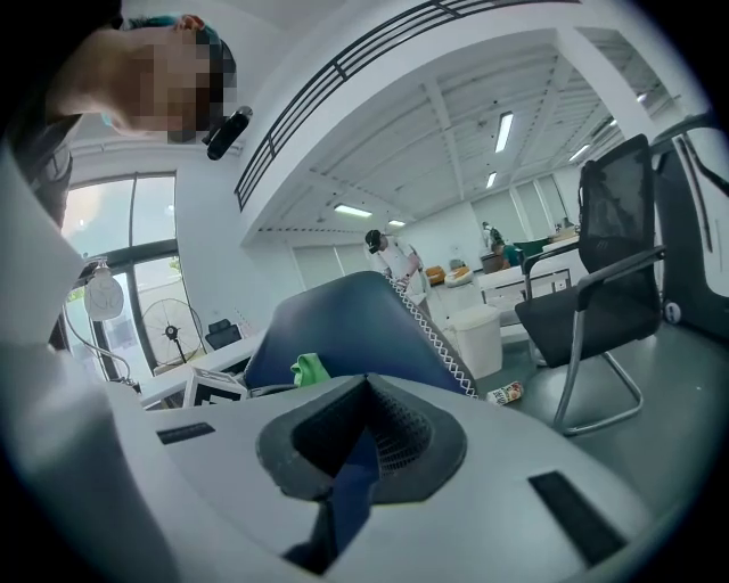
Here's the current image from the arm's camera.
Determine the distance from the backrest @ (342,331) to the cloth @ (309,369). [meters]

0.083

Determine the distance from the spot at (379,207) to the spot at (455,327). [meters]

4.364

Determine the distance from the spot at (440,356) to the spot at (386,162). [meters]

3.381

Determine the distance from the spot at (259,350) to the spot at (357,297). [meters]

0.274

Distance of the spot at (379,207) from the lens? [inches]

176.9

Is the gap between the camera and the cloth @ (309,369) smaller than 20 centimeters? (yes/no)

no

